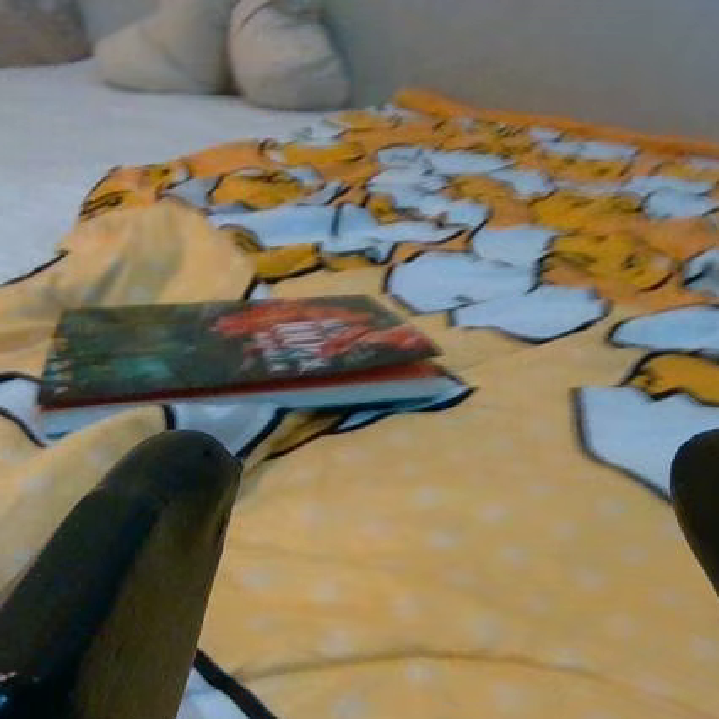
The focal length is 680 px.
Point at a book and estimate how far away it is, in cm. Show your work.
Pixel: (228, 351)
Opposite edges: (40, 375), (434, 344)
Size in pixels = √((434 - 40)² + (375 - 344)²) = 395 px
Actual size ≈ 19.5 cm
Depth = focal length · actual size / size in pixels = 680 · 19.5 / 395 = 33.6 cm
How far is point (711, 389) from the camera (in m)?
0.404
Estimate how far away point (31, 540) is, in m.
0.225
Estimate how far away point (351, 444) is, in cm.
33.3
